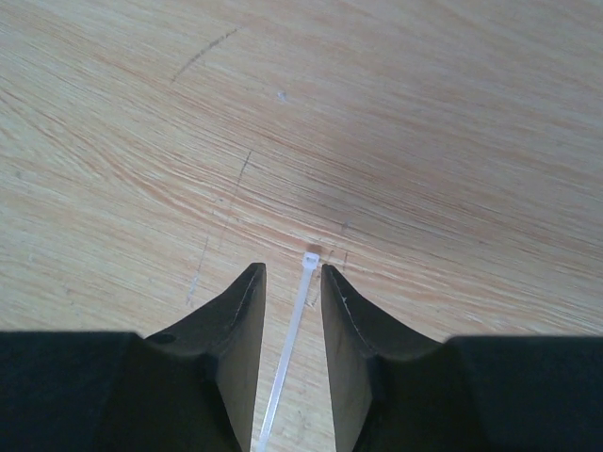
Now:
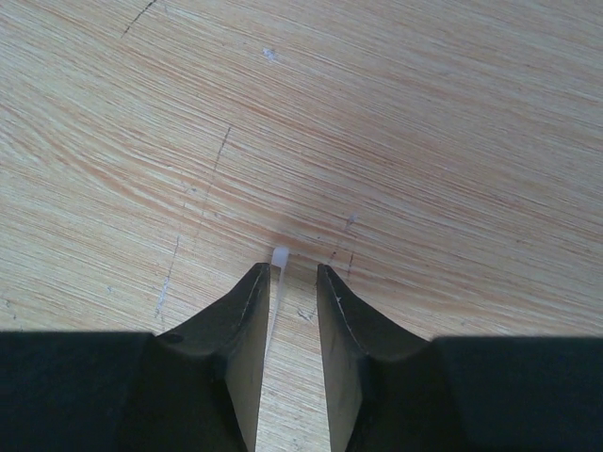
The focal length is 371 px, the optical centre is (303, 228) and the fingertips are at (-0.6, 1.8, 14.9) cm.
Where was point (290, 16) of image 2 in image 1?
[298, 68]
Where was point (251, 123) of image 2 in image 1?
[267, 149]
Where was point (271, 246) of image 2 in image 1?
[281, 245]
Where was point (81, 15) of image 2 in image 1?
[140, 68]
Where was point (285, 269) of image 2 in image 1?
[292, 264]
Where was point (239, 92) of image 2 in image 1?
[258, 125]
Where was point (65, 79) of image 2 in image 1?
[125, 115]
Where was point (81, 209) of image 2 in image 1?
[131, 215]
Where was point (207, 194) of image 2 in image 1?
[231, 203]
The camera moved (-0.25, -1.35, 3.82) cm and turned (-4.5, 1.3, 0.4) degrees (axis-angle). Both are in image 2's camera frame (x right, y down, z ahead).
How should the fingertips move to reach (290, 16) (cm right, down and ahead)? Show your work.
Match in image 1: (298, 68)
Lens distortion: small, but the point shifts too little to triangulate reliably
Depth ≈ 14.0 cm
Right of the camera = (x − centre x) × depth / focal length = (290 − 303) × 14.0 / 371 = -0.5 cm
Down from the camera = (y − centre y) × depth / focal length = (16 − 228) × 14.0 / 371 = -8.0 cm
From the fingertips = (right, down, depth) − fingertips = (-0.5, -8.0, 14.0) − (-0.6, 1.8, 14.9) = (0.1, -9.8, -0.9) cm
Would the fingertips close on that exact spot? no
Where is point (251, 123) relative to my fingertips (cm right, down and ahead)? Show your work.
Match in image 1: (267, 149)
Lens distortion: small
Without the rotation = (267, 149) rotated by (4.5, -1.3, -0.4) degrees = (257, 118)
Shift in x = 257 − 251 = 6 px, too small to triangulate
Depth ≈ 14.7 cm
Right of the camera = (x − centre x) × depth / focal length = (251 − 303) × 14.7 / 371 = -2.1 cm
Down from the camera = (y − centre y) × depth / focal length = (123 − 228) × 14.7 / 371 = -4.2 cm
From the fingertips = (right, down, depth) − fingertips = (-2.1, -4.2, 14.7) − (-0.6, 1.8, 14.9) = (-1.5, -6.0, -0.2) cm
Would the fingertips close on that exact spot? no
